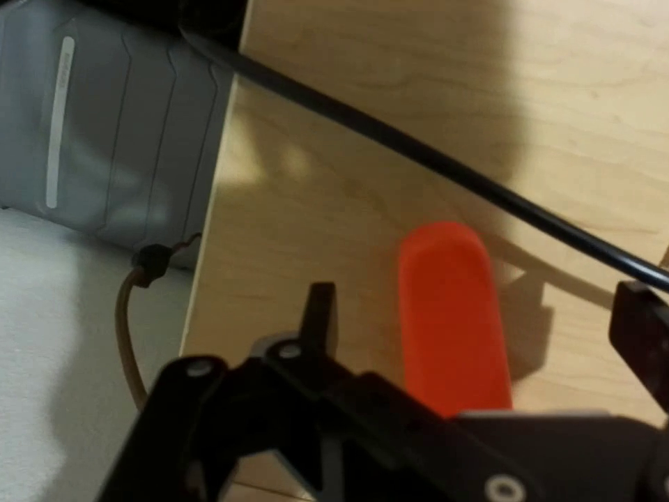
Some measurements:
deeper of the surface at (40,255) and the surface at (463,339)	the surface at (40,255)
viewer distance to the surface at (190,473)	8.4 centimetres
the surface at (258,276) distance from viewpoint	20.2 centimetres
